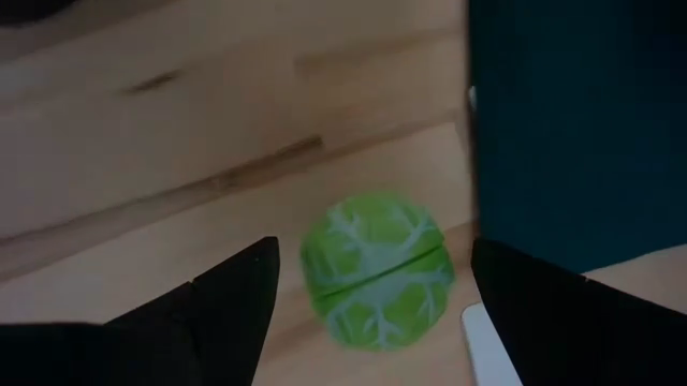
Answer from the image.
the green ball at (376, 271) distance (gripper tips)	1.0 cm
